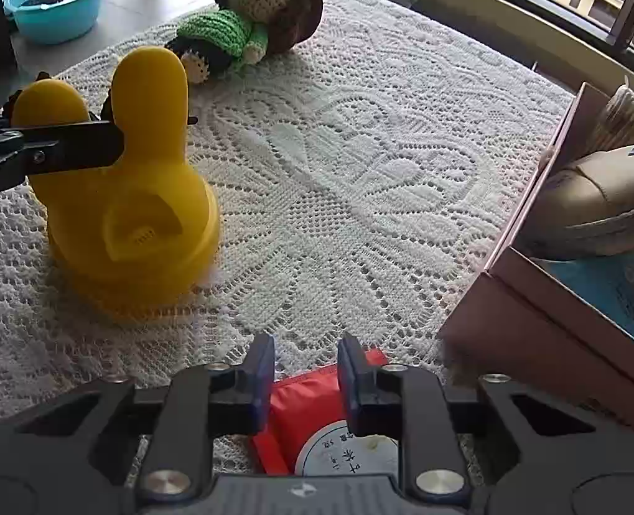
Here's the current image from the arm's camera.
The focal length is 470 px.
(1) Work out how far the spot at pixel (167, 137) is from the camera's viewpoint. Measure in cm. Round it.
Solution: About 18 centimetres from the camera.
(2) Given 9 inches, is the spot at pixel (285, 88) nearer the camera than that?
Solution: no
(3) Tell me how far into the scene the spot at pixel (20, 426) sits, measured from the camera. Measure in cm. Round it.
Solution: Depth: 7 centimetres.
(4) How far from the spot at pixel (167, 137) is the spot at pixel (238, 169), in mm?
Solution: The distance is about 84 millimetres.
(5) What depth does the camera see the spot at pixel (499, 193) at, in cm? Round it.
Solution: 28 centimetres from the camera.
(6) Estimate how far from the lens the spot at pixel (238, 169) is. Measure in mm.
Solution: The spot at pixel (238, 169) sits about 263 millimetres away.
